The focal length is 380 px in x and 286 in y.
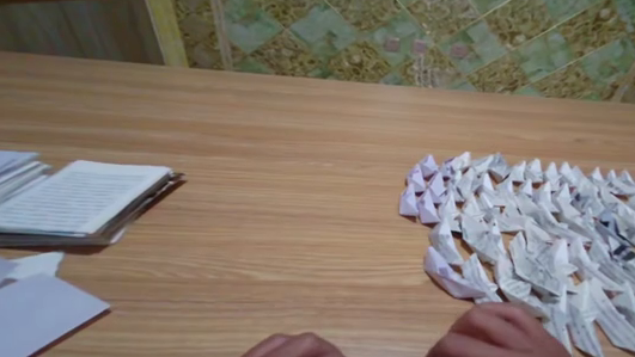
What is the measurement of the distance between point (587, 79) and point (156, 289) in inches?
102.10

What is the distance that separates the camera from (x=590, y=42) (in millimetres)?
1878

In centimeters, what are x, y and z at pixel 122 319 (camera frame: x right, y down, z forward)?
(-15.1, 15.3, 35.3)

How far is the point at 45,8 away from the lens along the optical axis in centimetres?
172.6

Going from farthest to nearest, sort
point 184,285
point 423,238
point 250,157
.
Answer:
point 250,157, point 423,238, point 184,285

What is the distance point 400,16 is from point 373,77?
480 millimetres

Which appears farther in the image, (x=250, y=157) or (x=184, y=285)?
(x=250, y=157)

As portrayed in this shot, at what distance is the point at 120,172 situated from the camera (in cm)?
51.1

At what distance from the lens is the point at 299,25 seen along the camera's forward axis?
7.250ft

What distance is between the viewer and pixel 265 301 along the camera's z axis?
0.355m

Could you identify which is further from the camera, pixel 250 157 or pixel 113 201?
pixel 250 157

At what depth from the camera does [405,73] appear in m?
2.251

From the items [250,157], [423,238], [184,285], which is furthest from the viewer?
[250,157]

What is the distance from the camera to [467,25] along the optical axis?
1969 mm

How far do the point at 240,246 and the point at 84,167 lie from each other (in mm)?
242

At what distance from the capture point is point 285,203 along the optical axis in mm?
497

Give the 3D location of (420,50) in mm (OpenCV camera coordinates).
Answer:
(597, -991, 2115)

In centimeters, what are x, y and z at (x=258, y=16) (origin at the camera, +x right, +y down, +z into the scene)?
(-30.2, -119.1, 223.4)

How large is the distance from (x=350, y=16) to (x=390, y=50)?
0.304 meters

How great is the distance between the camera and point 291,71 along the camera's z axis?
235.6 centimetres

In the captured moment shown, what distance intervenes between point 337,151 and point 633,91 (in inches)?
97.89

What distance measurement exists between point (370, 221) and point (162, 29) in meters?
2.430
